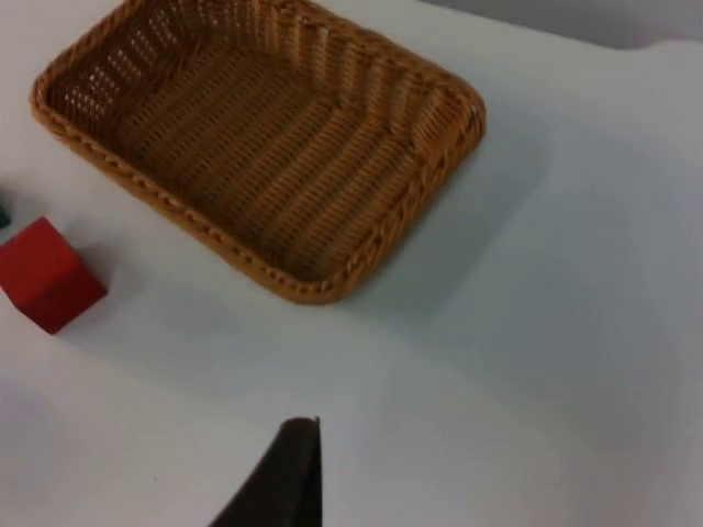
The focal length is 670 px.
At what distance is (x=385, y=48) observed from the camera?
47.6 centimetres

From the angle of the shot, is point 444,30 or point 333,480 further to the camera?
point 444,30

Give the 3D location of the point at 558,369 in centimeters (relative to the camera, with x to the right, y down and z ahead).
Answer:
(13.3, 5.6, 43.0)

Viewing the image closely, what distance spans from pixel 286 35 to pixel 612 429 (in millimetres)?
366

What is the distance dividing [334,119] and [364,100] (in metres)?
0.028

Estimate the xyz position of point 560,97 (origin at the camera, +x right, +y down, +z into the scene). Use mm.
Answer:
(163, -144, 524)

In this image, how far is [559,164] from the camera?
0.497 meters

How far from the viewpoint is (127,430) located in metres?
0.437

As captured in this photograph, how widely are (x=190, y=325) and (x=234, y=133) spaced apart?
158 mm

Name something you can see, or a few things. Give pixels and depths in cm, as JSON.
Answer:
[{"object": "red cube", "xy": [47, 276], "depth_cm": 43.6}, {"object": "basket", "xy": [320, 288], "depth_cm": 39.7}]

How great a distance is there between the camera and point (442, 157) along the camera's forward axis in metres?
0.433

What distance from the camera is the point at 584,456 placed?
1.331ft

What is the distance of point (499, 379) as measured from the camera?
0.431 m

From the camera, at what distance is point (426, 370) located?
0.437m

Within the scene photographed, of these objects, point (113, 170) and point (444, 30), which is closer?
point (113, 170)

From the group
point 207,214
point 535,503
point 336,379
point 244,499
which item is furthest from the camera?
point 207,214

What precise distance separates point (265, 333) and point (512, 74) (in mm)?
287

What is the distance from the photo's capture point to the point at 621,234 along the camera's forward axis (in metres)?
0.468
